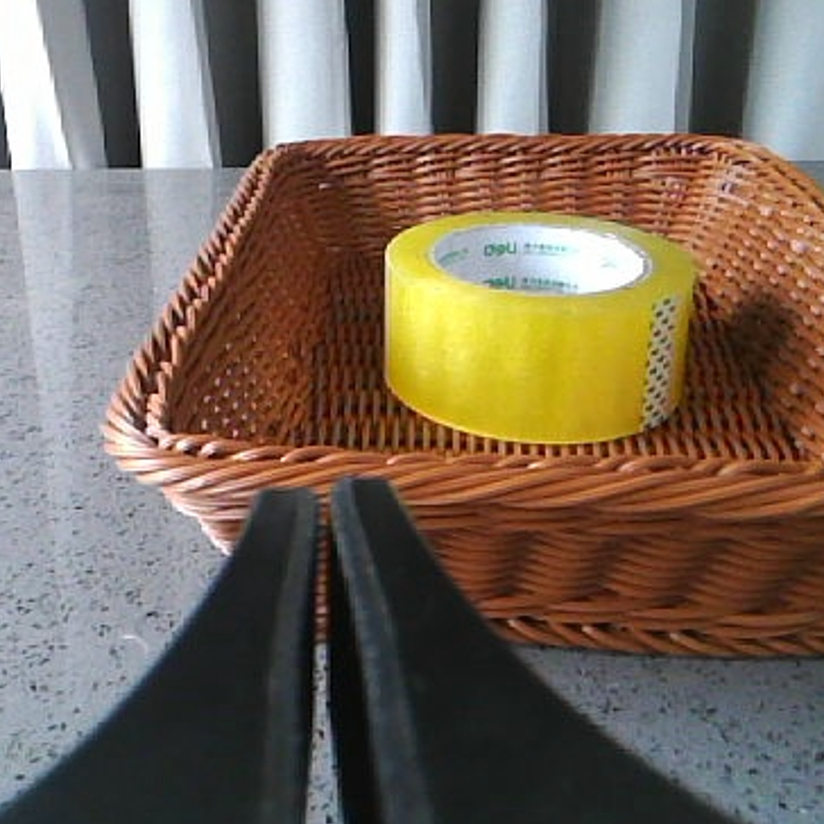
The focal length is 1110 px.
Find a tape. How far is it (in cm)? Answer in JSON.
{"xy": [537, 324], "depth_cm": 36.4}
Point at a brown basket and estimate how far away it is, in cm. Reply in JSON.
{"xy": [702, 528], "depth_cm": 25.2}
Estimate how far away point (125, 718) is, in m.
0.071
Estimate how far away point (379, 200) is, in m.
0.563
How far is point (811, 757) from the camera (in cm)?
26.1
